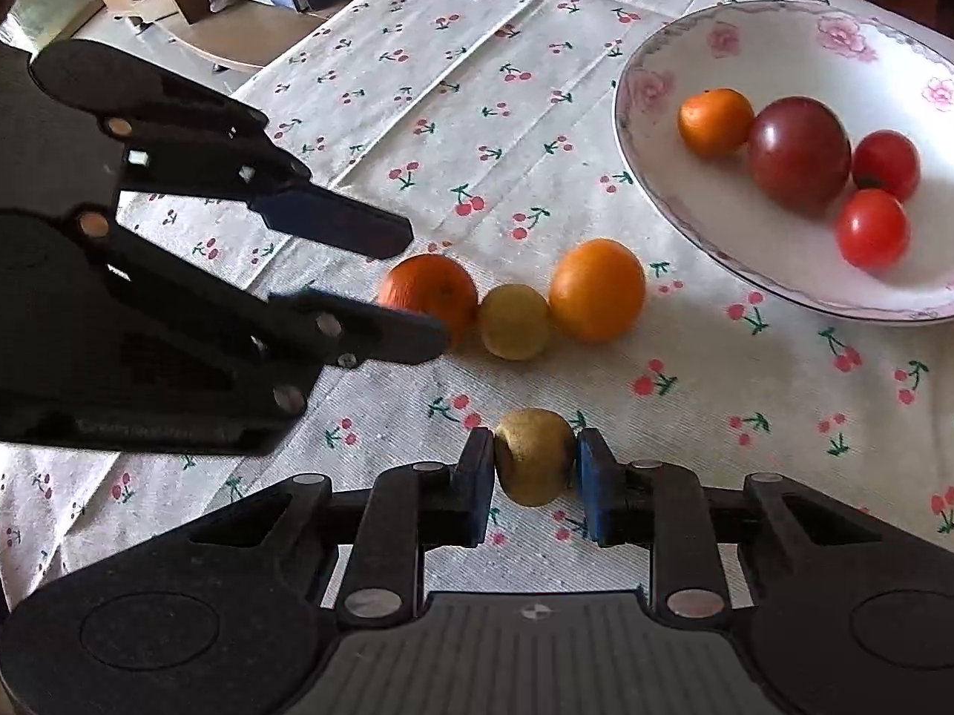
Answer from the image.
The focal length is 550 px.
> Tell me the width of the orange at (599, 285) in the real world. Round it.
3 cm
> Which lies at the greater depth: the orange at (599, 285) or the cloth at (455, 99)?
The cloth
